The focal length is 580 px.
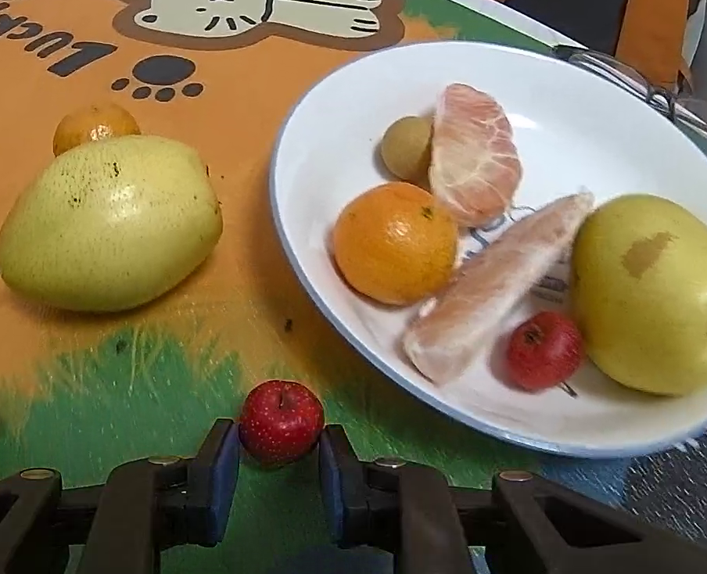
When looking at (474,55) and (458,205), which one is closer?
(458,205)

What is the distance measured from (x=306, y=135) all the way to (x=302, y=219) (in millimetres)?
43

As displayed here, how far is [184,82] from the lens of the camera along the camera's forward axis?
11.64 inches

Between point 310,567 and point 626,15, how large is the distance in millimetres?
576

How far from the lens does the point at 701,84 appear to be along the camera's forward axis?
53.3 cm

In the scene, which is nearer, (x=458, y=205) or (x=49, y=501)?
(x=49, y=501)

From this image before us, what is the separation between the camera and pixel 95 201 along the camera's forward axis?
0.553 feet

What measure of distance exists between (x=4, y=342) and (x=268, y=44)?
0.751ft

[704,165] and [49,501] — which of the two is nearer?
[49,501]

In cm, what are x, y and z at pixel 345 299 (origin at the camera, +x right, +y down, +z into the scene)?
(-0.3, 0.4, 18.2)

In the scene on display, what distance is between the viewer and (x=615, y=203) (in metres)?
0.183

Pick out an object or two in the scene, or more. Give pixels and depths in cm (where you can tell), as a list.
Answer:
- large yellow pear [111,224]: 17.0 cm
- mandarin [97,127]
- white plate [612,108]: 25.9 cm
- small red fruit [281,422]: 14.0 cm

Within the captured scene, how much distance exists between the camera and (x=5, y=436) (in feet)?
0.557

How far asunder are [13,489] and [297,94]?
25.8cm

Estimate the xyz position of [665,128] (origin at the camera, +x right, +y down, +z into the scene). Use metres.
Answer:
(0.153, -0.076, 0.247)

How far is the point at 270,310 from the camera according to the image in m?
0.212

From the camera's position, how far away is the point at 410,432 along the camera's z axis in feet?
0.620

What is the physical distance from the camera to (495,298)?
0.558 feet
